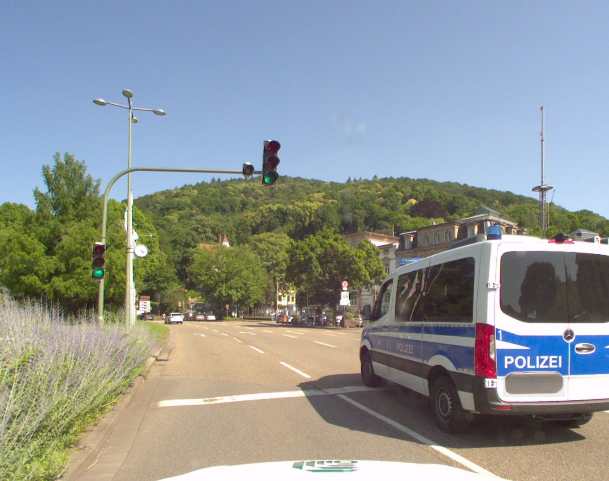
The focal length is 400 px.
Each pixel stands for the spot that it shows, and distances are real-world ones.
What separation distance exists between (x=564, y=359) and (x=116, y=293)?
41.4 m

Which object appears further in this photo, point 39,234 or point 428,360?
point 39,234

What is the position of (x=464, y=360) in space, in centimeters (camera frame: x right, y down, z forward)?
(181, 132, 430)

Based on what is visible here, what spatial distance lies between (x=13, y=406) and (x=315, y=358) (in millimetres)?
10265

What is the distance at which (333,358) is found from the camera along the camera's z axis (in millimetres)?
12478

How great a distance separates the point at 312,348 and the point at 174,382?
8.08m

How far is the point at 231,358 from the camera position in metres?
12.9

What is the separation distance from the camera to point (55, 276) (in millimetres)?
42927

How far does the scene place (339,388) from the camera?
766 cm

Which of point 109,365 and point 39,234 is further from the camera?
point 39,234

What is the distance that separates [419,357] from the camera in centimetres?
551

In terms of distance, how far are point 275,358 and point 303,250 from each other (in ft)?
90.3

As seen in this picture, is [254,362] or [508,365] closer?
[508,365]

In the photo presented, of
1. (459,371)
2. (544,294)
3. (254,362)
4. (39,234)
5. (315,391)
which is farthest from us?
(39,234)

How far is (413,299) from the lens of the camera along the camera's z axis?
5935 millimetres

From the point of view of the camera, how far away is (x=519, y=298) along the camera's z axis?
470cm

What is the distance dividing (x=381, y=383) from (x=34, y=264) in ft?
122

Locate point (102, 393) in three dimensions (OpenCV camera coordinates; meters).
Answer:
(-2.73, 2.03, 5.26)

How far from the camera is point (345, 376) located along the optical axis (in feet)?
29.5

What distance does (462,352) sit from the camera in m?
4.40

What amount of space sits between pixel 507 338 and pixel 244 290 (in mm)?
73258

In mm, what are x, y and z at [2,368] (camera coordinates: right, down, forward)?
(-2253, 943, 2965)

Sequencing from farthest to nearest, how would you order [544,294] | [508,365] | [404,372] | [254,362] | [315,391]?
[254,362] > [315,391] > [404,372] > [544,294] > [508,365]
